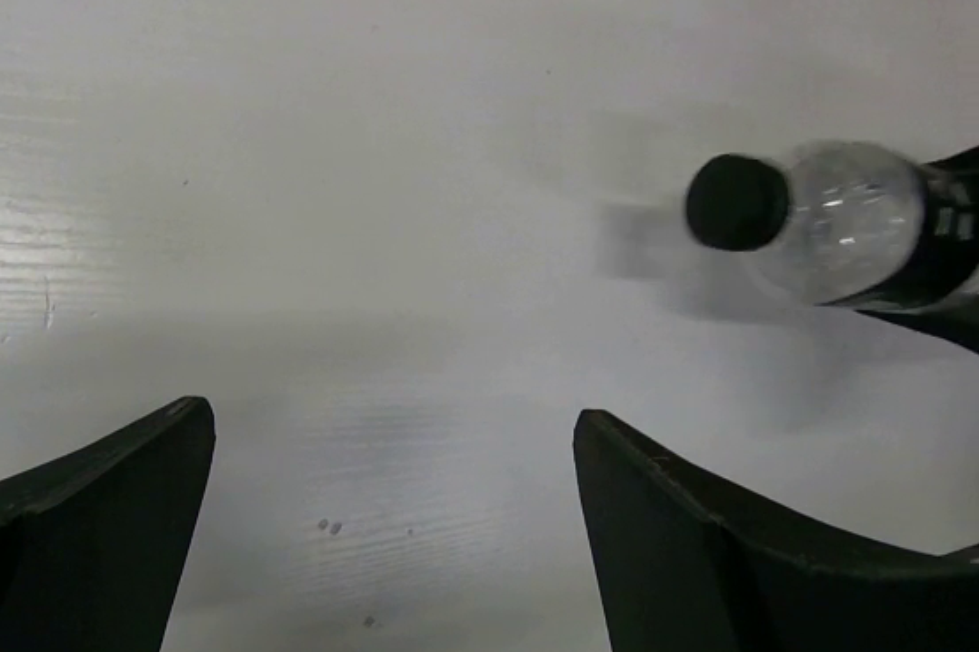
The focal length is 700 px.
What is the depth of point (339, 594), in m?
0.246
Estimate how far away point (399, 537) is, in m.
0.256
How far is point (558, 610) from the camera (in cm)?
29.2
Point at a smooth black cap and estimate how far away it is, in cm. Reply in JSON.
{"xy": [739, 199], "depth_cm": 23.5}
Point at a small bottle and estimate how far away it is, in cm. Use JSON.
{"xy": [852, 225], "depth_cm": 23.4}
